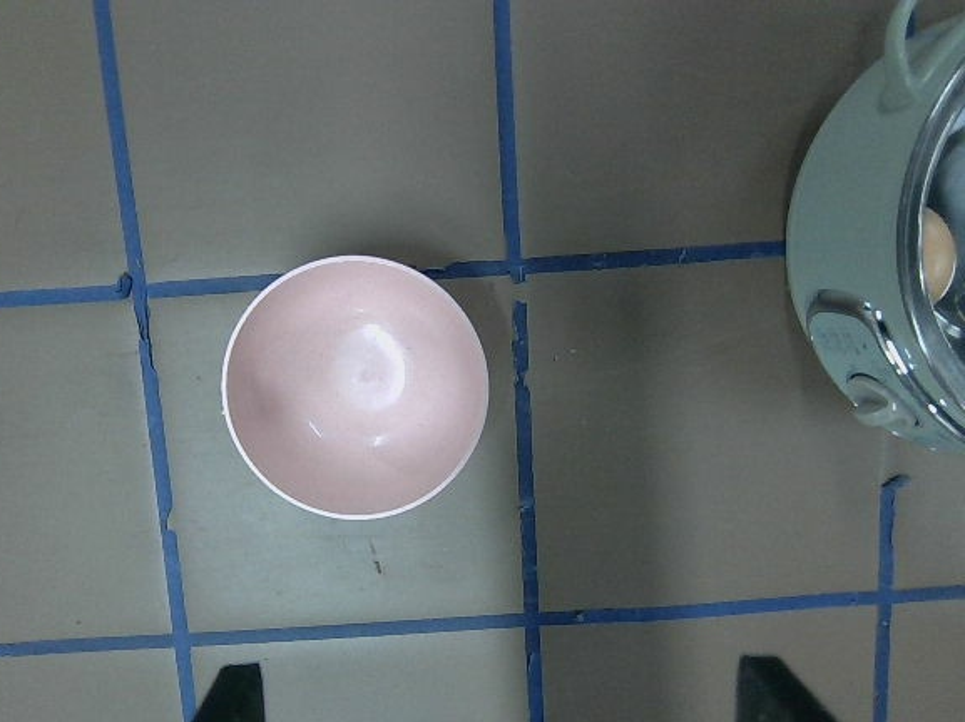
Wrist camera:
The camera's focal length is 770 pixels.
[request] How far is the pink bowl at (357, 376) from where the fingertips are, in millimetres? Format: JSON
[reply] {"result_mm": 344}
